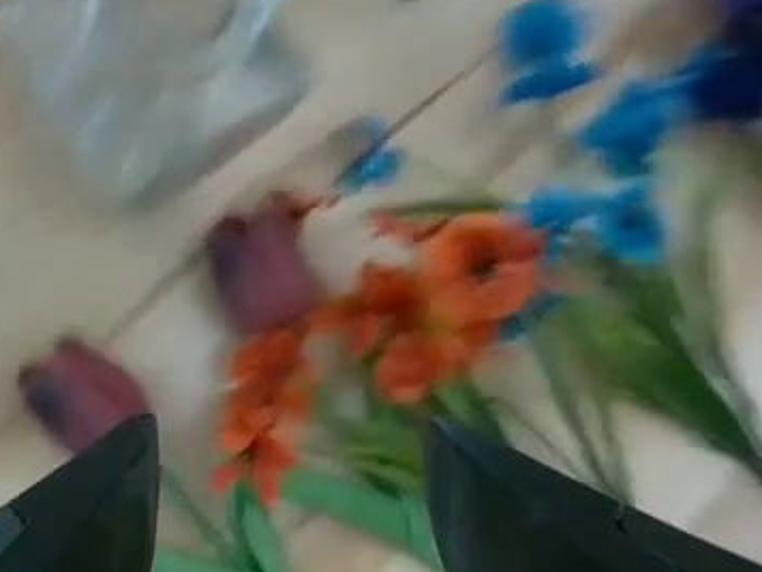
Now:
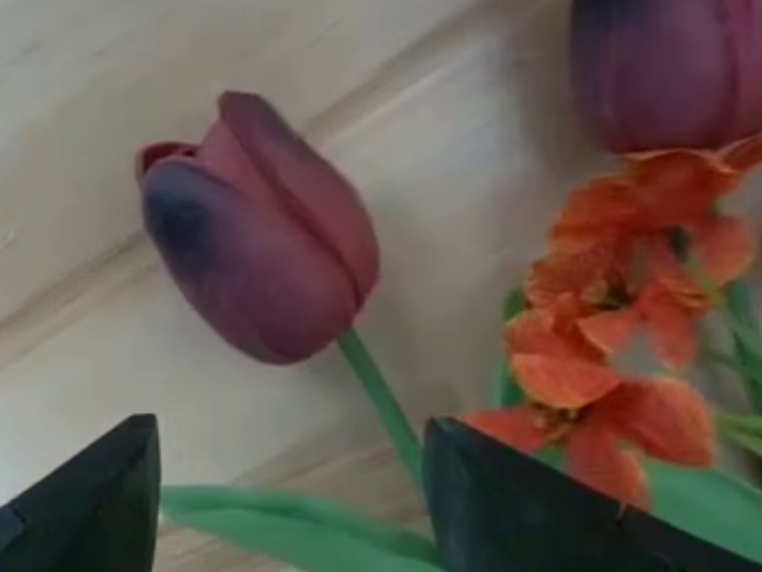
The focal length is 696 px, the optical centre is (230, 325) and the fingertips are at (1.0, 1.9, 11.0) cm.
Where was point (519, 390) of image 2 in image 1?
[224, 452]
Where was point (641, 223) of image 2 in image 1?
[262, 365]
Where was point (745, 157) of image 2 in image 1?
[302, 330]
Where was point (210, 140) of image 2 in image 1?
[54, 361]
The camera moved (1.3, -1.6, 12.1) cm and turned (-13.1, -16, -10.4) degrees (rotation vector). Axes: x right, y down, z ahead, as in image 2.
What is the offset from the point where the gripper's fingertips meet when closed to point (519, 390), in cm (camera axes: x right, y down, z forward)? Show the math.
Same point in image 1: (224, 452)
Lens distortion: small
With the camera's turn undone = (224, 452) rotated by (13.1, 16, 10.4) degrees = (412, 308)
Parallax in x = 412 − 519 = -107 px
Pixels from centre = 412 − 230 = 182 px
Depth = (focal length × move right − pixels from centre × move ahead) ÷ parallax = (696 × 1.3 − 182 × 12.1) ÷ (-107) = (904.8 − 2202.2) ÷ (-107) = -1297.4 ÷ (-107) = 12.1 cm
Right of the camera = (x − centre x) × depth ÷ focal length = (519 − 230) × 12.1 ÷ 696 = 5.0 cm
Down from the camera = (y − centre y) × depth ÷ focal length = (390 − 325) × 12.1 ÷ 696 = 1.1 cm
From the fingertips = (right, down, depth) − fingertips = (5.0, 1.1, 12.1) − (1.0, 1.9, 11.0) = (4.0, -0.8, 1.1) cm
Would closing now pinch that exact spot? maybe
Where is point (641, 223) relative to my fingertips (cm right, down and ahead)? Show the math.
Same point in image 1: (262, 365)
Lens distortion: small
With the camera's turn undone = (262, 365) rotated by (13.1, 16, 10.4) degrees = (473, 226)
Parallax in x = 473 − 641 = -168 px
Pixels from centre = 473 − 230 = 243 px
Depth = (focal length × move right − pixels from centre × move ahead) ÷ parallax = (696 × 1.3 − 243 × 12.1) ÷ (-168) = (904.8 − 2940.3) ÷ (-168) = -2035.5 ÷ (-168) = 12.1 cm
Right of the camera = (x − centre x) × depth ÷ focal length = (641 − 230) × 12.1 ÷ 696 = 7.1 cm
Down from the camera = (y − centre y) × depth ÷ focal length = (223 − 325) × 12.1 ÷ 696 = -1.8 cm
From the fingertips = (right, down, depth) − fingertips = (7.1, -1.8, 12.1) − (1.0, 1.9, 11.0) = (6.1, -3.7, 1.1) cm
Would closing now pinch that exact spot? no
